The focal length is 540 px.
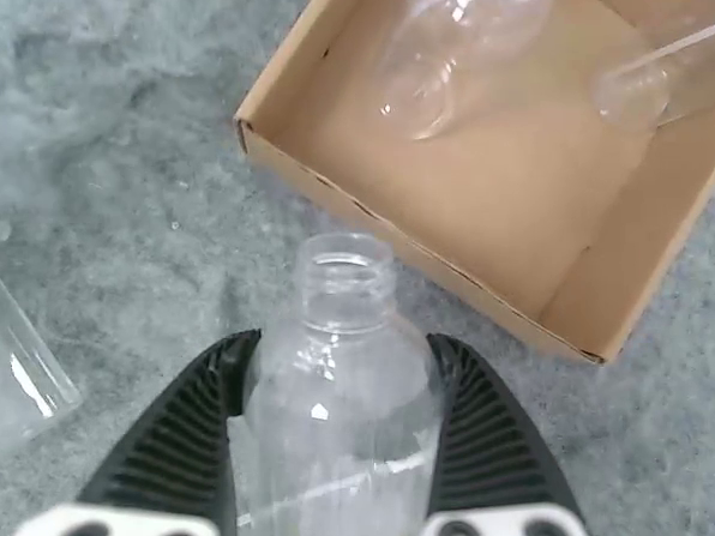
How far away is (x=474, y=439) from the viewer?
0.314 ft

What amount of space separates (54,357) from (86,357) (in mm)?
12

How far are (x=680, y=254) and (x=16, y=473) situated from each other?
11.84 inches

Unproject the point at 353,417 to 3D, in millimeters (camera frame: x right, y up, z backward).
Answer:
(-1, -32, -114)

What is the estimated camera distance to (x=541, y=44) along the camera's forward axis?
0.249 meters

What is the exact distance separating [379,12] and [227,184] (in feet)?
0.332

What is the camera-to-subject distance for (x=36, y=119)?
0.213 metres

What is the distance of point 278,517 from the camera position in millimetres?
121

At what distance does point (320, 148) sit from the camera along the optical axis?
232 millimetres

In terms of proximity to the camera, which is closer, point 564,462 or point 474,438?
point 474,438

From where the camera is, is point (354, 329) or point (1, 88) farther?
point (1, 88)

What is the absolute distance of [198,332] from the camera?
0.220 meters

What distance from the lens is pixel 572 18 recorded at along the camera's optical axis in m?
0.253

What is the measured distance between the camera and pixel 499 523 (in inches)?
3.03

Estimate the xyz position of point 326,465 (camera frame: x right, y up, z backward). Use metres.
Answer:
(-0.006, -0.042, -0.115)

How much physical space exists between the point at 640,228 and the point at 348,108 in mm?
132

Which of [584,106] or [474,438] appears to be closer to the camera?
[474,438]

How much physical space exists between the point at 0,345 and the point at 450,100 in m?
0.209

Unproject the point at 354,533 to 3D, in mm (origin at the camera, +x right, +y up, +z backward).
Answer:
(-1, -57, -117)

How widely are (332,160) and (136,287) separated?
0.096 metres

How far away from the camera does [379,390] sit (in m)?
0.115
